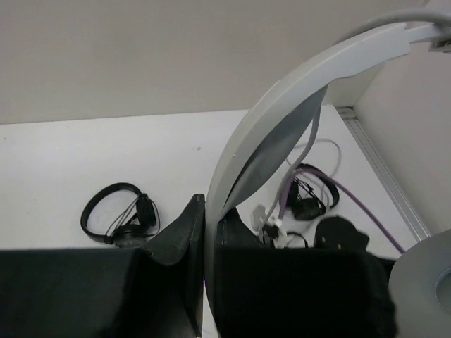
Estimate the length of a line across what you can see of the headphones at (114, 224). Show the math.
True size ≈ 13.9 cm
Edges: (98, 241), (146, 194)
Size in pixels = √((146 - 98)² + (241 - 194)²) = 67 px
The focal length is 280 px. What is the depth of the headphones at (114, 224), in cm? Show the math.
Depth = focal length · true size / size in pixels = 280 · 13.9 / 67 = 58.1 cm
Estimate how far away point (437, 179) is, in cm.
75.6
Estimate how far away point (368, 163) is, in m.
0.869
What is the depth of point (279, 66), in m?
0.795
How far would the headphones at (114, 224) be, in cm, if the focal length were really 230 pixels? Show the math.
Depth = focal length · true size / size in pixels = 230 · 13.9 / 67 = 47.7 cm
